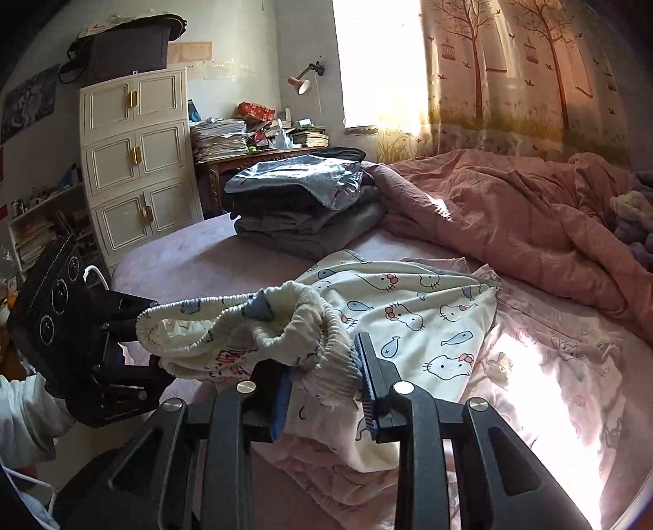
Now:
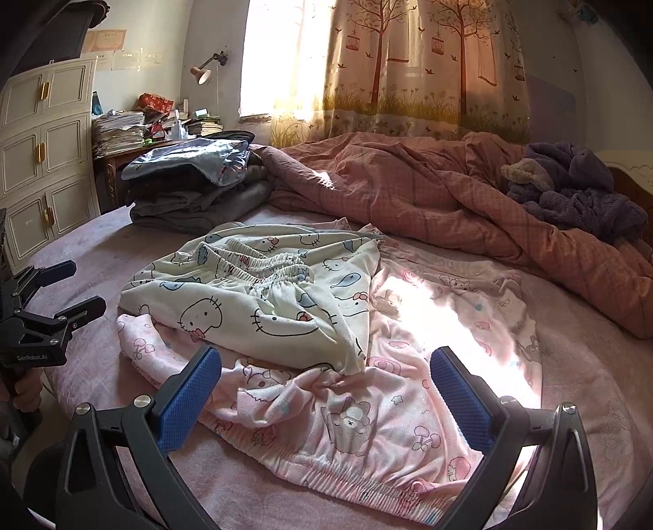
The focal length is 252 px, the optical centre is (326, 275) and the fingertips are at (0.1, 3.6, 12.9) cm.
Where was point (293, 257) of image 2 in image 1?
[411, 300]
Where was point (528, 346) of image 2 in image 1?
[612, 430]
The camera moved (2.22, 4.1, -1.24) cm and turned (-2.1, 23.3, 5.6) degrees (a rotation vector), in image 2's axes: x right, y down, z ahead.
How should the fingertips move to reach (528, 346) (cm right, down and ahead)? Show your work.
Match in image 1: (612, 430)
Lens distortion: too large to triangulate
Depth ≈ 18.2 cm
Right of the camera ≈ 20.2 cm
Down from the camera ≈ 7.2 cm
From the fingertips = (right, down, depth) − fingertips = (20.2, 7.2, 18.2) − (0.1, 3.6, 12.9) = (20.1, 3.6, 5.3) cm
Between the fingers? no
